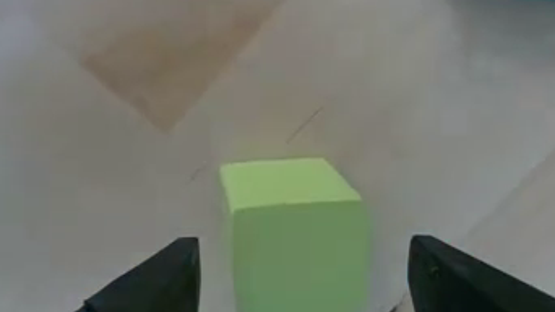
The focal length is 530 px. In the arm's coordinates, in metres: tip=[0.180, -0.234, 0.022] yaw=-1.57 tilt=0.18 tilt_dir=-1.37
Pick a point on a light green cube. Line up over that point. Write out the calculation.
Light green cube: pixel (301, 229)
Where the gripper would land: (311, 264)
Gap right in the image ≈ -0.003 m
Gap up in the image ≈ 0.007 m
Image right, in the arm's axes = (cos(yaw), sin(yaw)) = (cos(-1.57), sin(-1.57)) = (0.001, -1.000)
Image up, in the arm's axes = (-sin(yaw), cos(yaw)) = (1.000, 0.001)
Move = gap right × image right + gap up × image up = -0.003 × (0.001, -1.000) + 0.007 × (1.000, 0.001) = (0.007, 0.003) m
Goal = tip + move = (0.180, -0.234) + (0.007, 0.003) = (0.187, -0.231) m
Length of the move = √(0.007² + 0.003²) = 0.008 m
Lined up before moving (within 0.02 m)? 0.008 < 0.02, so yes
